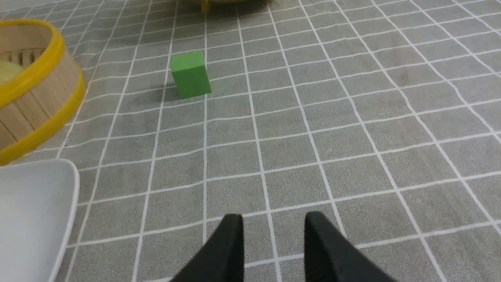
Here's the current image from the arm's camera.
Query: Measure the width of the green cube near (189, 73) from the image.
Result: 3.5 centimetres
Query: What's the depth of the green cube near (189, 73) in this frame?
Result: 37.2 centimetres
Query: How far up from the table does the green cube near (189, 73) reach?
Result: 3.4 centimetres
